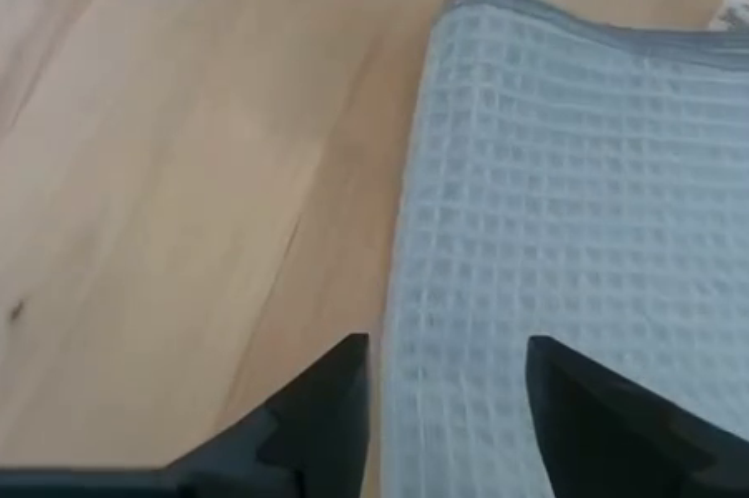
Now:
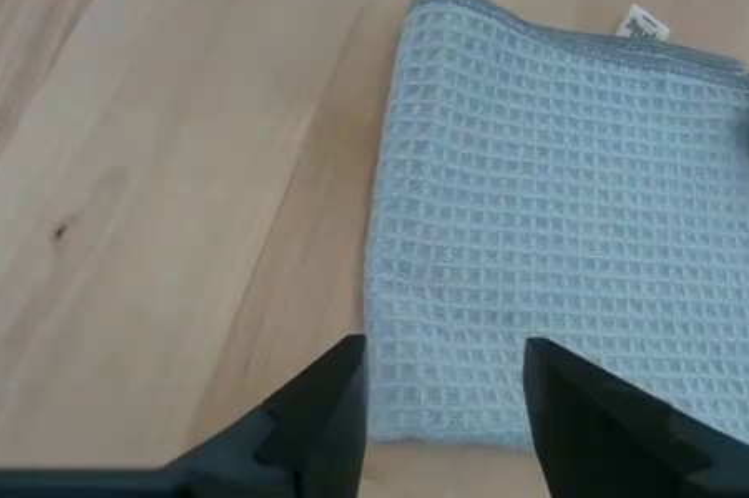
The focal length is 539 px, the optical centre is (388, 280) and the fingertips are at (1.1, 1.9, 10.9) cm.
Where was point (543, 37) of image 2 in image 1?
[611, 40]
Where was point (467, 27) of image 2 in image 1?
[510, 34]
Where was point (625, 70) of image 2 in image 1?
[723, 75]
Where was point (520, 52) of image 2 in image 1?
[580, 61]
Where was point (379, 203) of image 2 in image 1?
[403, 243]
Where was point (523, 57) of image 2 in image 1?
[585, 67]
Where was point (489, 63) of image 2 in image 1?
[539, 78]
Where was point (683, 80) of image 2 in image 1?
out of view
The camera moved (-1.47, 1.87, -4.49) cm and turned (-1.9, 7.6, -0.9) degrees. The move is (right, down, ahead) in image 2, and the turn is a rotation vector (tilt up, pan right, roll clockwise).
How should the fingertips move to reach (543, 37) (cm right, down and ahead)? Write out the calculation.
Same point in image 1: (611, 40)
Lens distortion: small
With the camera's turn undone = (611, 40) rotated by (1.9, -7.6, 0.9) degrees = (538, 33)
Shift in x = 538 − 543 = -5 px, too small to triangulate
Depth ≈ 23.3 cm
Right of the camera = (x − centre x) × depth / focal length = (543 − 388) × 23.3 / 539 = 6.7 cm
Down from the camera = (y − centre y) × depth / focal length = (37 − 280) × 23.3 / 539 = -10.5 cm
From the fingertips = (right, down, depth) − fingertips = (6.7, -10.5, 23.3) − (1.1, 1.9, 10.9) = (5.6, -12.4, 12.4) cm
Between the fingers? no
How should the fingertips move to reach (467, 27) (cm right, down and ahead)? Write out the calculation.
Same point in image 1: (510, 34)
Lens distortion: small
With the camera's turn undone = (510, 34) rotated by (1.9, -7.6, 0.9) degrees = (442, 19)
Shift in x = 442 − 467 = -25 px
Pixels from centre = 442 − 388 = 54 px
Depth = (focal length × move right − pixels from centre × move ahead) / shift = (539 × (-1.47) − 54 × (-4.49)) / (-25) = (-792.33 − (-242.46)) / (-25) = -549.87 / (-25) = 22.0 cm
Right of the camera = (x − centre x) × depth / focal length = (467 − 388) × 22.0 / 539 = 3.2 cm
Down from the camera = (y − centre y) × depth / focal length = (27 − 280) × 22.0 / 539 = -10.3 cm
From the fingertips = (right, down, depth) − fingertips = (3.2, -10.3, 22.0) − (1.1, 1.9, 10.9) = (2.1, -12.2, 11.1) cm
Between the fingers? no
